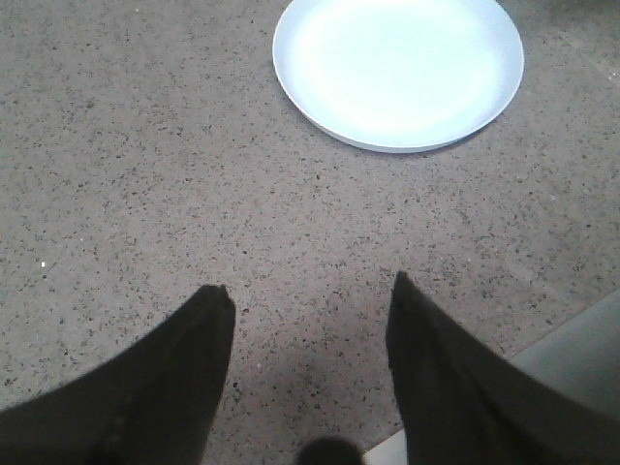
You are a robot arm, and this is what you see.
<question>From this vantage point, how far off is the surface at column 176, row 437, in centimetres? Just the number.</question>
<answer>8.7</answer>
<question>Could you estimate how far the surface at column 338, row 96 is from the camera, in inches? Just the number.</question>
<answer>14.0</answer>
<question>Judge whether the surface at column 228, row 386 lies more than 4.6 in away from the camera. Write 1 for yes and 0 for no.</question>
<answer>1</answer>
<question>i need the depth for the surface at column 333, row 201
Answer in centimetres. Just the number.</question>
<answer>31.8</answer>
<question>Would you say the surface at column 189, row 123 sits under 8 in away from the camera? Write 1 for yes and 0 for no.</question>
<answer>0</answer>
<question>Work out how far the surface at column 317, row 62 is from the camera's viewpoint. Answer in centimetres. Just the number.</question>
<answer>37.0</answer>
